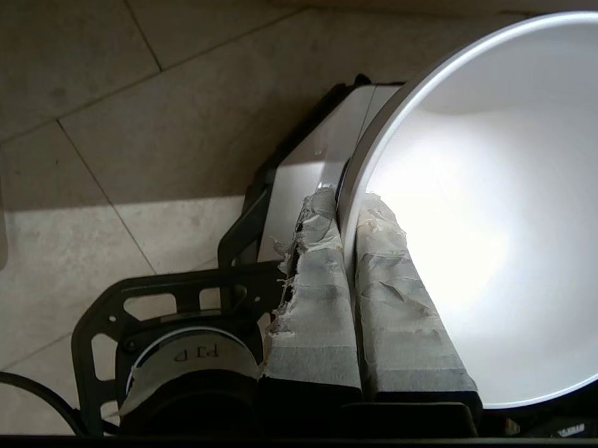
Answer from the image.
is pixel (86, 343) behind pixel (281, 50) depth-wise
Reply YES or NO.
NO
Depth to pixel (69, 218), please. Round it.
~0.70 m
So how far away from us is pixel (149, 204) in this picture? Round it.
~0.73 m
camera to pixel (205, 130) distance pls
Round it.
~0.72 m
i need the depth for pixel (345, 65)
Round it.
~0.75 m
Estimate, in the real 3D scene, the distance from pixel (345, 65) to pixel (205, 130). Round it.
~0.28 m
